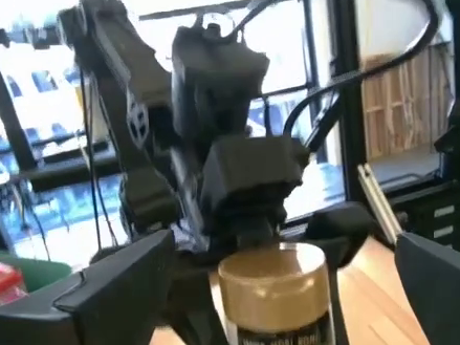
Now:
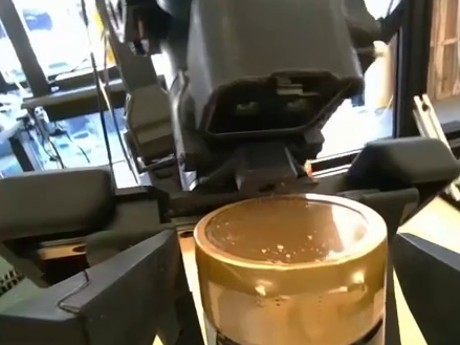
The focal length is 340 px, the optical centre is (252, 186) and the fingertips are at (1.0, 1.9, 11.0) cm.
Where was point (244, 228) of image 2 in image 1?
[246, 264]
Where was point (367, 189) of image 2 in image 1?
[316, 238]
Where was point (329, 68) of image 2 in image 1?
[284, 178]
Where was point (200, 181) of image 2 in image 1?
[212, 242]
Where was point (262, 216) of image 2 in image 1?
[255, 257]
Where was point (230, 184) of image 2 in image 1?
[230, 242]
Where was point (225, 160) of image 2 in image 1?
[229, 229]
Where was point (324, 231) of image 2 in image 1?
[291, 261]
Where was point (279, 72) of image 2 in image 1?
[260, 183]
